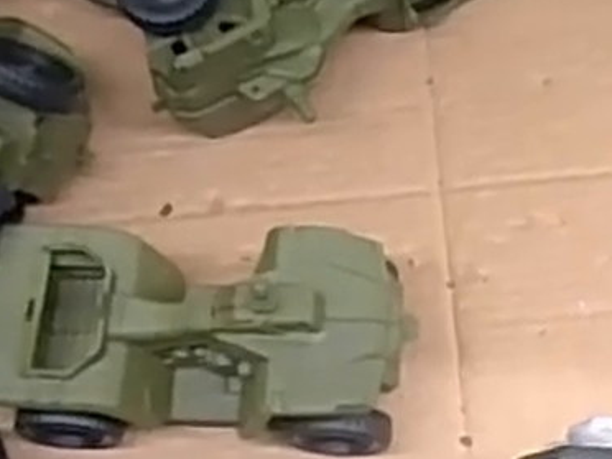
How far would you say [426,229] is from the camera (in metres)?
0.59

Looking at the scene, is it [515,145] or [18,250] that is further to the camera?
[515,145]

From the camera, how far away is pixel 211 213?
611mm

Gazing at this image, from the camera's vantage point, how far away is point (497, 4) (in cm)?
63.0

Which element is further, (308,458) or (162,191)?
(162,191)

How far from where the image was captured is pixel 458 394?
0.56 m

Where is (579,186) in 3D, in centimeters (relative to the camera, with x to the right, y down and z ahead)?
(12.8, -2.0, 59.4)

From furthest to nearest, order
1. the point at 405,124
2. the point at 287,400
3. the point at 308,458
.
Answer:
1. the point at 405,124
2. the point at 308,458
3. the point at 287,400

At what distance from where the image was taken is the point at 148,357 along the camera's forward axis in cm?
53.0

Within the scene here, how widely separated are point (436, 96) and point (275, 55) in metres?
0.09

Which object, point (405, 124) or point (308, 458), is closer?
point (308, 458)

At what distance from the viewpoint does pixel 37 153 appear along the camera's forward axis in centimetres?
57.3

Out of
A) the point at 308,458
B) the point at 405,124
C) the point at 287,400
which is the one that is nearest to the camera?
the point at 287,400

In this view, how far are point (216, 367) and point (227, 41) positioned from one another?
14.0 centimetres

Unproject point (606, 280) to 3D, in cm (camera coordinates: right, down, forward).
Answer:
(13.5, 2.3, 57.2)

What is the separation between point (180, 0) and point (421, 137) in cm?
13.0

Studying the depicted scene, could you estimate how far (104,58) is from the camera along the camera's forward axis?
0.66 meters

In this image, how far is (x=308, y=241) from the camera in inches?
20.62

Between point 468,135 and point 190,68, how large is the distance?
0.451ft

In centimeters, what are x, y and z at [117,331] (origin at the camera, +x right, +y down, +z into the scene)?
(-7.5, 4.1, 52.1)

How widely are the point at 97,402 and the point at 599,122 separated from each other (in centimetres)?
26.7

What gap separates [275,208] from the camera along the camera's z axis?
0.61 m

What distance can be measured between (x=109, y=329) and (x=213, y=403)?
57 mm
